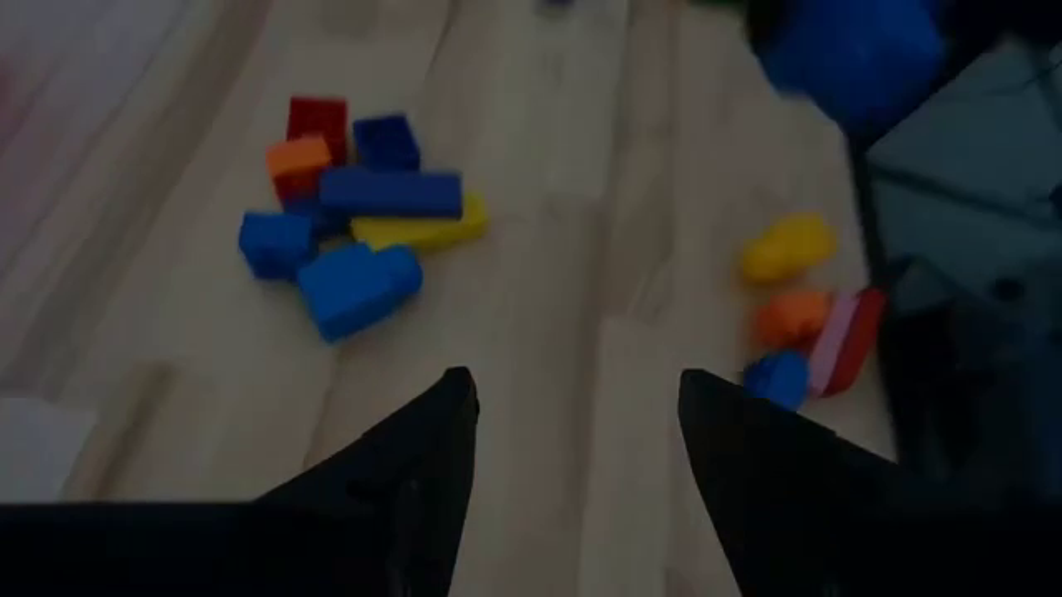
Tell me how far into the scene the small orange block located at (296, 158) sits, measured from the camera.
~11.3 inches.
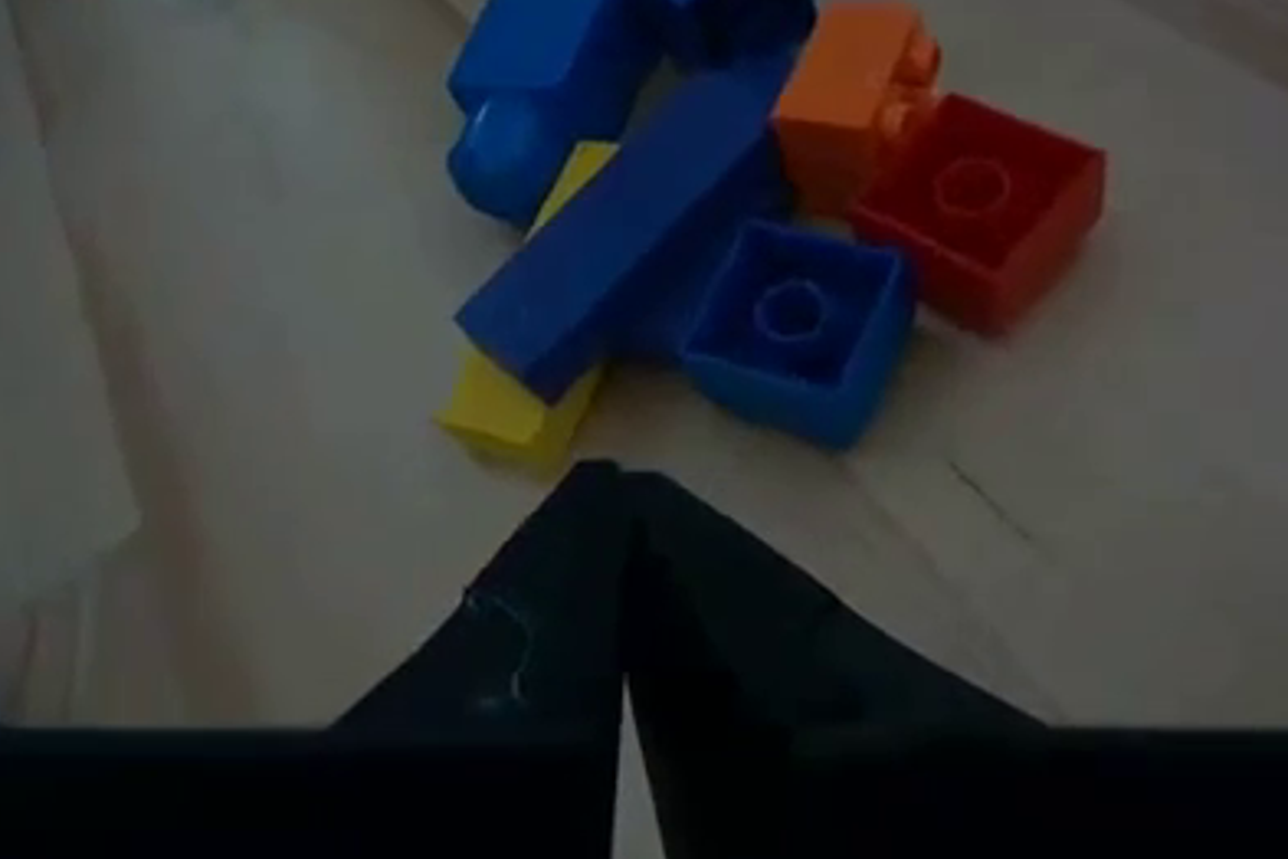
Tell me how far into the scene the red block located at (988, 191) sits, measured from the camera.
~7.6 inches.
